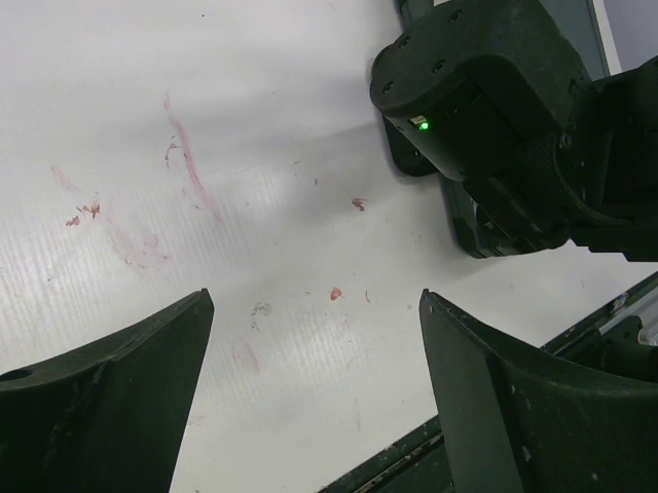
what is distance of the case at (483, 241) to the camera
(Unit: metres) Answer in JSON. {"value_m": 0.41}
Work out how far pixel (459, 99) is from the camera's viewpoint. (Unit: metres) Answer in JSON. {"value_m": 0.16}
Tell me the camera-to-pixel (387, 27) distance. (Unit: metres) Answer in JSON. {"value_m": 0.43}
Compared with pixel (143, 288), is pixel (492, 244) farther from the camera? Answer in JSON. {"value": true}
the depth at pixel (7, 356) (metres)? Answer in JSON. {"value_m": 0.26}
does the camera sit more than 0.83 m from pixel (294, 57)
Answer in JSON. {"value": false}
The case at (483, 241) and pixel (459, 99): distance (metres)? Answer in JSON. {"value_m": 0.27}
